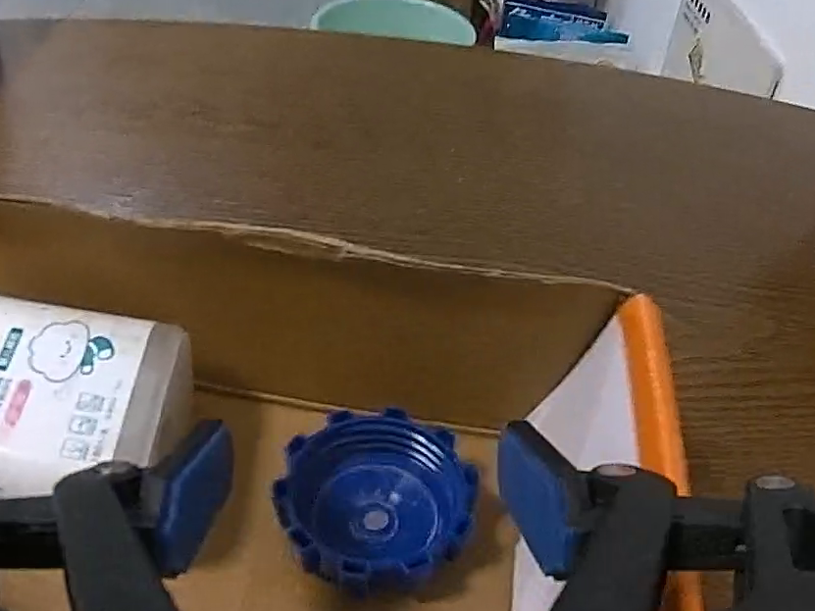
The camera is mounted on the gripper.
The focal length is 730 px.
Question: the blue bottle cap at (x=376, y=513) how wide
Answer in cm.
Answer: 5.3 cm.

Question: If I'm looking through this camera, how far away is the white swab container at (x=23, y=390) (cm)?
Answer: 16.9 cm.

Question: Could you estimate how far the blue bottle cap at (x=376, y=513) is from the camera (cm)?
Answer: 19.3 cm.

